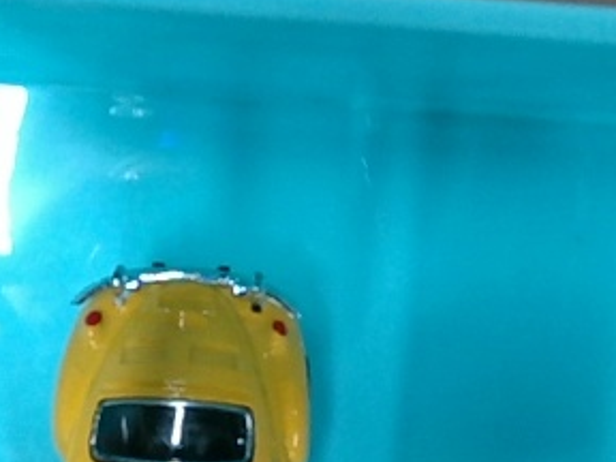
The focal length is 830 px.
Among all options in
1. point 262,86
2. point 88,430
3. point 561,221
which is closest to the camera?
point 88,430

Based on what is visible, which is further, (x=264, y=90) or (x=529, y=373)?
(x=529, y=373)

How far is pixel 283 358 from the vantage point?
15.4 cm

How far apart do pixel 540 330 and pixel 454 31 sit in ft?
0.39

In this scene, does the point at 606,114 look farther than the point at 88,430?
Yes

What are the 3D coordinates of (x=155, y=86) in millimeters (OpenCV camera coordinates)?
(-33, -31, 179)

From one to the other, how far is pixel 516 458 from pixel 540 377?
0.073 ft

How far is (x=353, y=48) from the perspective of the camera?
0.391 ft

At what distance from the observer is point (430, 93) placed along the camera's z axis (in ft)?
0.58

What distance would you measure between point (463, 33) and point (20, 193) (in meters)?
0.11

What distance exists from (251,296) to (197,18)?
66 mm

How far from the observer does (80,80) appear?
0.17 m

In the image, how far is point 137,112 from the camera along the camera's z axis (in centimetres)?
18.2

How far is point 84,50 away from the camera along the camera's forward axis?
5.39 inches

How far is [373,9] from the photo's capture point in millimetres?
99

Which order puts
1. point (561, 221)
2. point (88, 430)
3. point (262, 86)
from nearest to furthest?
point (88, 430) < point (262, 86) < point (561, 221)

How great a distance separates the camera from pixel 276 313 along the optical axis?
0.511ft

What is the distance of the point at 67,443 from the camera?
0.484 ft

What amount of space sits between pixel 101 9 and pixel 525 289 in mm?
132

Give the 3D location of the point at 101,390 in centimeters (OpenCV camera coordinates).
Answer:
(-3.6, 2.8, 13.9)

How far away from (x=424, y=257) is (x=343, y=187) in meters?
0.03

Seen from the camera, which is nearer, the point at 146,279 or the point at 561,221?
the point at 146,279

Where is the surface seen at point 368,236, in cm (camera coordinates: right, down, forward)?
(1.3, 0.1, 19.2)
